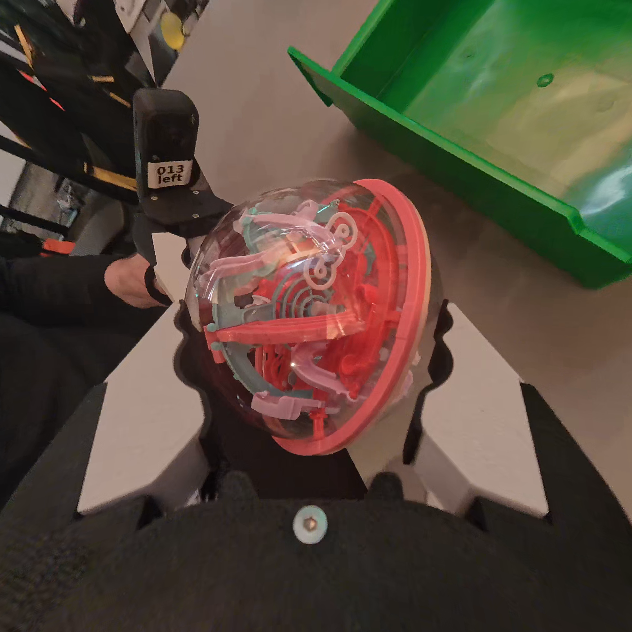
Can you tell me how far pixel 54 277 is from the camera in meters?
0.365

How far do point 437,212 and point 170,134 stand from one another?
22.7 centimetres

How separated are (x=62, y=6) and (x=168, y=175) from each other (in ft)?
6.790

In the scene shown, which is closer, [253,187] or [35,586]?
[35,586]

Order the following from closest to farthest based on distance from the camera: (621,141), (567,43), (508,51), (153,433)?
(153,433) → (621,141) → (567,43) → (508,51)

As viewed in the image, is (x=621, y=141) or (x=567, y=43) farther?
(x=567, y=43)

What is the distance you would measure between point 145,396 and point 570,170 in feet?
0.926

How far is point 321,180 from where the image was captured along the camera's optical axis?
15.8 cm

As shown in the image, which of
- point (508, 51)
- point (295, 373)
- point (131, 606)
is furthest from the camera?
point (508, 51)

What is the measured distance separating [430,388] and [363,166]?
275 mm

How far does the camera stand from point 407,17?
265 mm

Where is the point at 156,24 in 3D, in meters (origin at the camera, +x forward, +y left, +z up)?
(0.679, 0.363, 0.662)

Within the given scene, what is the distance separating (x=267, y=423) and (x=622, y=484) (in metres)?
0.209

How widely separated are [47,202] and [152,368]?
456.5 cm

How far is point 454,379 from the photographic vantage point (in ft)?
0.277

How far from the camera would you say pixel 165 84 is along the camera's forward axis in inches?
23.44

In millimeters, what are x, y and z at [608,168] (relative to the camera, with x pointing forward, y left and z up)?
(193, -190, 95)

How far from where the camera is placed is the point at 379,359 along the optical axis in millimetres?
116

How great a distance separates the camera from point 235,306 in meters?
0.134

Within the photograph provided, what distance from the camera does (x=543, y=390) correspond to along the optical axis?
0.194 m

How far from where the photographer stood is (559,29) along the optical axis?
22.3 cm

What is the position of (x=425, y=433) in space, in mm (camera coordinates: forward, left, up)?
(69, -26, -28)

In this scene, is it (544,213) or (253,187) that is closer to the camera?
(544,213)
